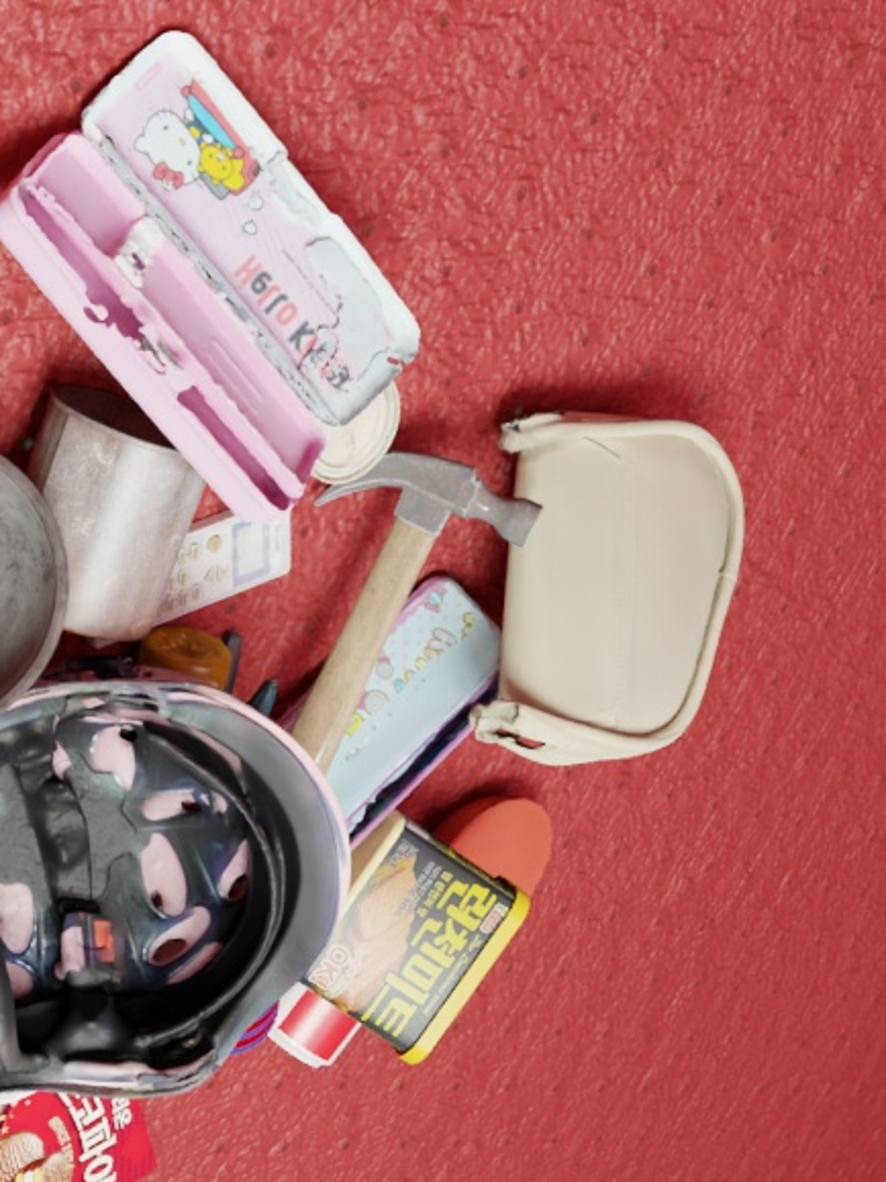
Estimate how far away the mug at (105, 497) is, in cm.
95.8
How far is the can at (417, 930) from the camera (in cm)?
119.3
